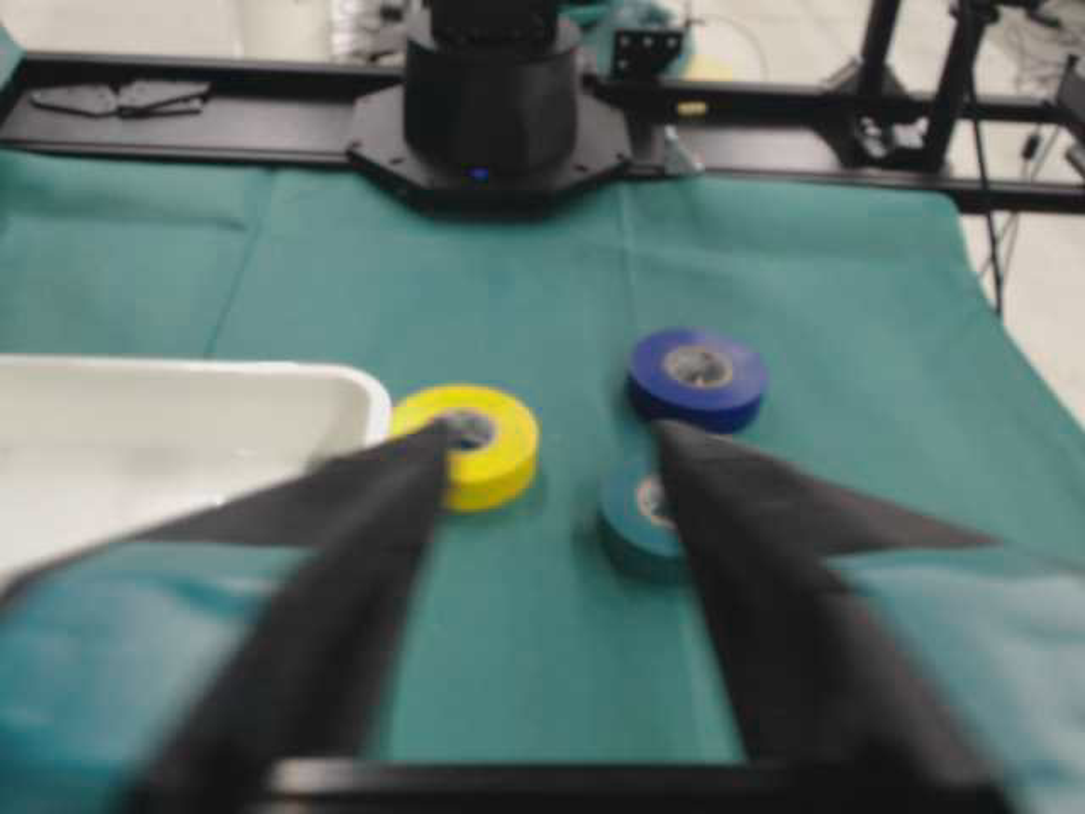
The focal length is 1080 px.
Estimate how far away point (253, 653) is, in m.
0.10
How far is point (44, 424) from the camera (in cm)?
51.8
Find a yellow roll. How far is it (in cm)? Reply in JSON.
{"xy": [492, 467], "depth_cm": 50.4}
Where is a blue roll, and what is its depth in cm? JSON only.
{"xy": [702, 380], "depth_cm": 57.0}
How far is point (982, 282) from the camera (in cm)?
77.7
